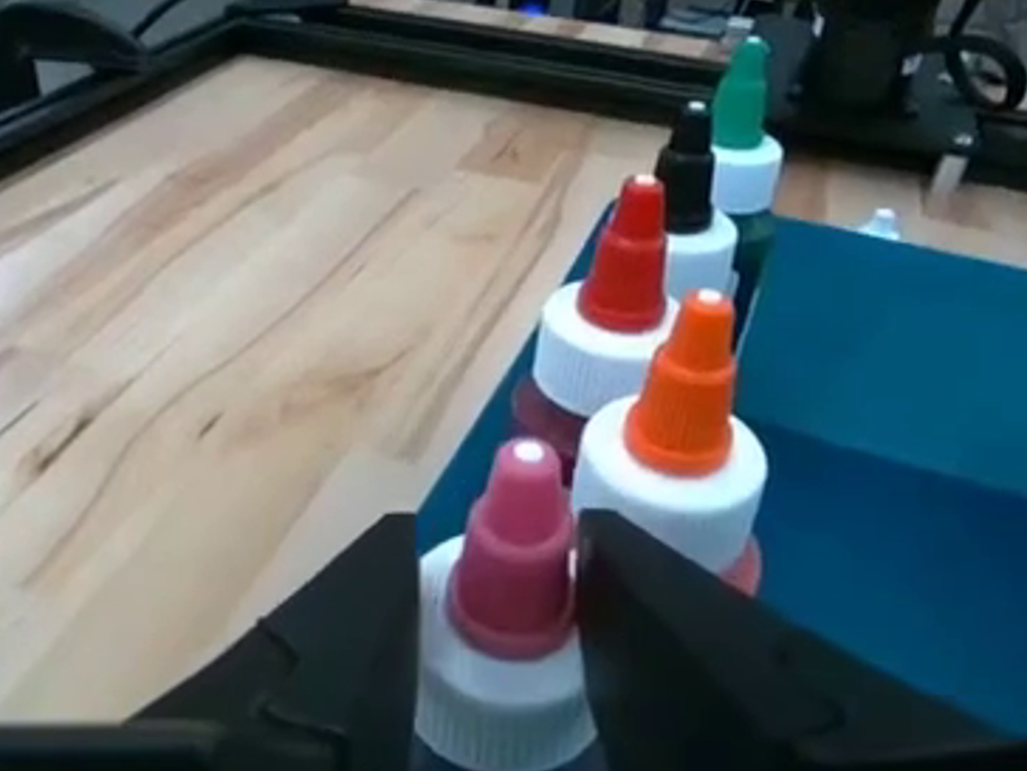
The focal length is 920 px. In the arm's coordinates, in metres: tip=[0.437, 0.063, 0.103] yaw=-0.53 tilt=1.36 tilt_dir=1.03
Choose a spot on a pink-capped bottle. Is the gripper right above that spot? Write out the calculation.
Pink-capped bottle: pixel (506, 622)
Going straight down, the gripper lands at: (504, 558)
Offset right in the image ~ -0.001 m
Offset up in the image ~ -0.012 m
Image right, in the arm's axes = (cos(yaw), sin(yaw)) = (cos(-0.53), sin(-0.53)) = (0.863, -0.506)
Image up, in the arm's axes = (-sin(yaw), cos(yaw)) = (0.506, 0.863)
Move = offset right * image right + offset up * image up = -0.001 * (0.863, -0.506) + (-0.012) * (0.506, 0.863) = (-0.007, -0.010) m
Goal = tip + move = (0.437, 0.063) + (-0.007, -0.010) = (0.430, 0.053) m
Length of the move = sqrt((-0.007)**2 + (-0.010)**2) = 0.012 m
Lined up (within 0.02 m)? 0.012 < 0.02, so yes
